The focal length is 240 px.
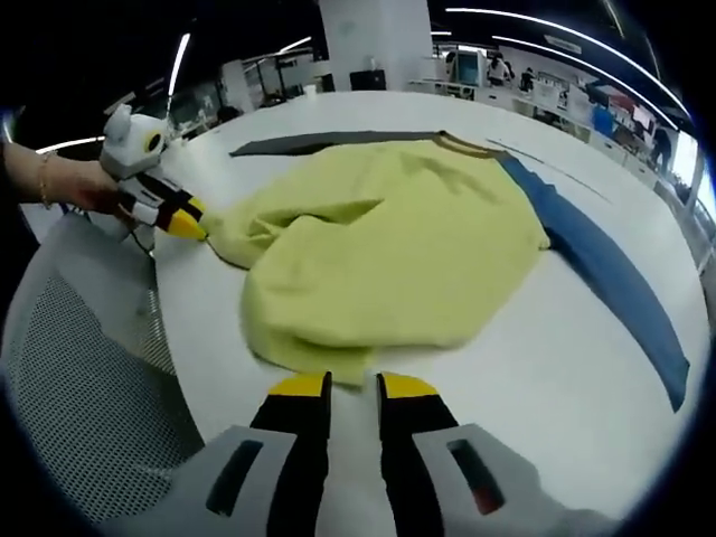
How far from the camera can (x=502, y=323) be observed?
128mm

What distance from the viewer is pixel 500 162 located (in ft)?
0.899

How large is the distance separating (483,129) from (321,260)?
528 mm

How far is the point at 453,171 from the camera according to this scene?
25.8 cm

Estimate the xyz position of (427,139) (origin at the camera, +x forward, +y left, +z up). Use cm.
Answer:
(35.2, -12.9, 22.6)

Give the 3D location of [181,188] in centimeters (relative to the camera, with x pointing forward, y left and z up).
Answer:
(23.9, 22.6, 10.7)

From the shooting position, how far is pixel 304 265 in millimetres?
160

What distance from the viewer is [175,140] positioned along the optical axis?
2.733 ft

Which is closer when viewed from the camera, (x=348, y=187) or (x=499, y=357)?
(x=499, y=357)

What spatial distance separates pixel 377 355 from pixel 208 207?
1.054 feet

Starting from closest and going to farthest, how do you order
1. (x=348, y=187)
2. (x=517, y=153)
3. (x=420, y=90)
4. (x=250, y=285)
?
(x=250, y=285)
(x=348, y=187)
(x=517, y=153)
(x=420, y=90)

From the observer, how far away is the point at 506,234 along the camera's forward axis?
0.179 meters

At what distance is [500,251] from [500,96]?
91.50 inches

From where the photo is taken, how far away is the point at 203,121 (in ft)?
12.835

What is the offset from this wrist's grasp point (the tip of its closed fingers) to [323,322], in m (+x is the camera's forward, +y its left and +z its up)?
(0.004, 0.028, 0.025)

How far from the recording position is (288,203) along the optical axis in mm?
257

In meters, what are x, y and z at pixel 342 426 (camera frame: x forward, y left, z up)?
(0.104, 0.005, -0.082)

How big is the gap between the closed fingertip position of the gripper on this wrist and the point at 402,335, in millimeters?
25

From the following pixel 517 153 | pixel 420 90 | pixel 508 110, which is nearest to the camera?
pixel 517 153

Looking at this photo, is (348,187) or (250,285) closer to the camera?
(250,285)

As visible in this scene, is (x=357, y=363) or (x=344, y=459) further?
(x=357, y=363)

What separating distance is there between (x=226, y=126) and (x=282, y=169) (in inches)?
43.90

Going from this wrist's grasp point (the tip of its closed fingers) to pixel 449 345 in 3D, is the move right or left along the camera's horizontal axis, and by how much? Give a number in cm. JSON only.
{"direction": "right", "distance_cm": 4.5}

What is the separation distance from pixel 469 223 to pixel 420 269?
0.077 metres

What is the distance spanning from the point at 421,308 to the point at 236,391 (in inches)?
5.10

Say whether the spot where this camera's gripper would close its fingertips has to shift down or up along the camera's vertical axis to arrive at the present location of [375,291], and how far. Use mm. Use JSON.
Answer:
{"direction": "up", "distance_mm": 41}

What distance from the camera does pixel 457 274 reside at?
0.159 metres
